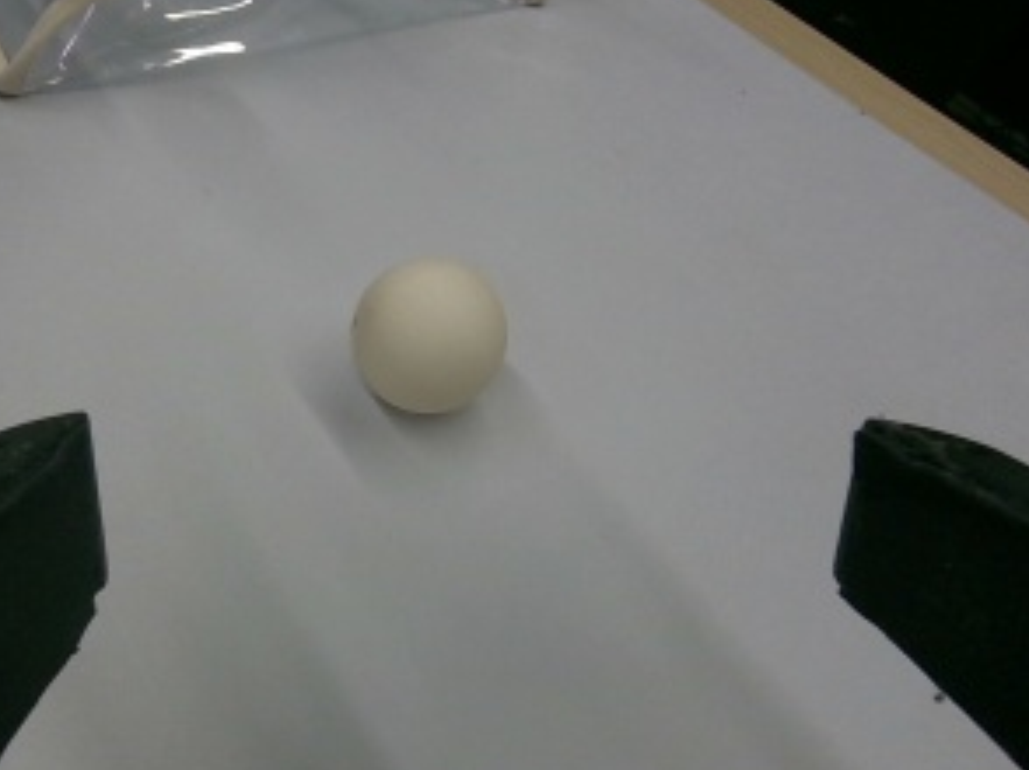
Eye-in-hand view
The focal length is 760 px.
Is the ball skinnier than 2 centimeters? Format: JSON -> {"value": false}
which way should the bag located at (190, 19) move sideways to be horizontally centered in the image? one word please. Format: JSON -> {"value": "right"}
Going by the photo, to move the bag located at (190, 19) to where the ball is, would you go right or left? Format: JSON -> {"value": "right"}
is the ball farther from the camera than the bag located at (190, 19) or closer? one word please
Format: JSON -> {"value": "closer"}
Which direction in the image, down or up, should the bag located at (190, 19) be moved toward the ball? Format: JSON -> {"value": "down"}
